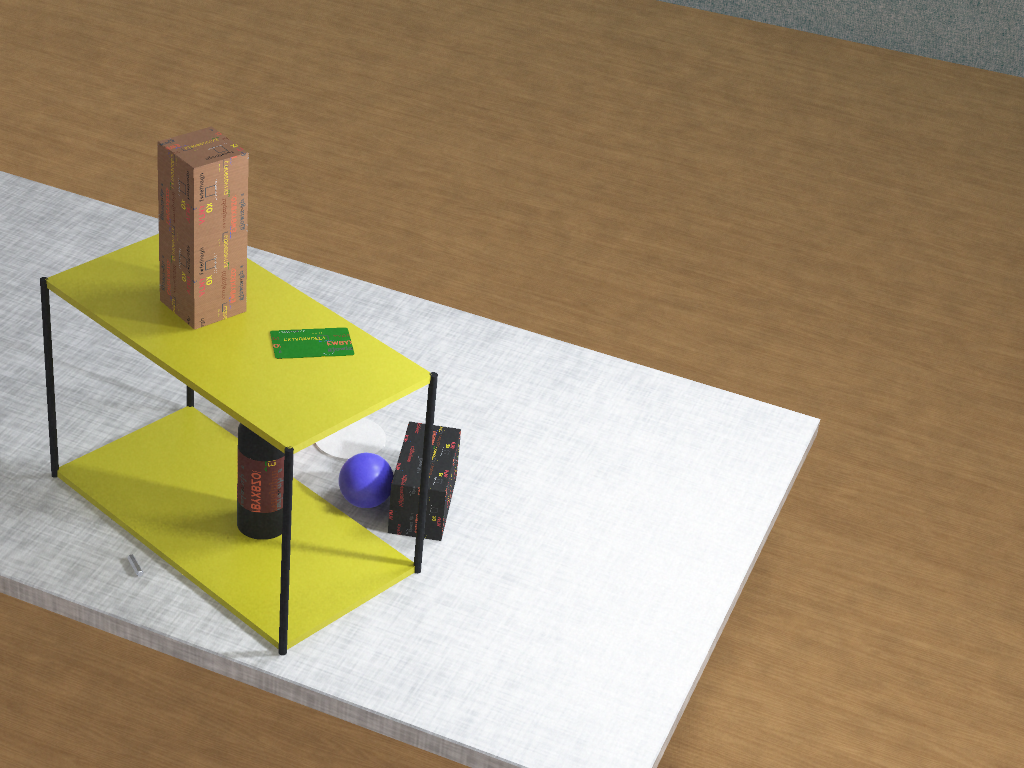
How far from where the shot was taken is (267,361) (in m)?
2.015

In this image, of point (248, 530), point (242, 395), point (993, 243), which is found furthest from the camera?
point (993, 243)

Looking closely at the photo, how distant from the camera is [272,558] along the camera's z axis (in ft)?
7.098

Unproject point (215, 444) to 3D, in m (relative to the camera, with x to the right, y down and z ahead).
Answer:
(-0.367, 0.075, 2.329)

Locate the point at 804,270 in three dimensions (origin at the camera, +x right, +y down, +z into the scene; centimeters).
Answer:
(67.5, -26.2, 434.1)

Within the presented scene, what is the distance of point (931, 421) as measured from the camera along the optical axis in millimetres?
3886

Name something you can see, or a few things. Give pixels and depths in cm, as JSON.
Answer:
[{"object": "box", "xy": [203, 226], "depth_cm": 198.5}]

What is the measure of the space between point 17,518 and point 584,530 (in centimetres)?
66.9

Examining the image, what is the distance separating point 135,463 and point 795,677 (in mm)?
1386

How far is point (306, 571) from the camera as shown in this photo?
7.055ft

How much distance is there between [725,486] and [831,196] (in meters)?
2.410

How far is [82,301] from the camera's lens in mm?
2077

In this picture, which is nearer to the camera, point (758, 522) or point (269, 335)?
point (269, 335)

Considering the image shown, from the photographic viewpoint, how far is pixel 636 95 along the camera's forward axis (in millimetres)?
5011

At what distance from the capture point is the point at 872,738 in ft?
10.212

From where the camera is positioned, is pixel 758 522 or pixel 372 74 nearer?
pixel 758 522

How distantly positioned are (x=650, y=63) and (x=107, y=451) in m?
3.167

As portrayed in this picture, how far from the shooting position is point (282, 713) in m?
3.034
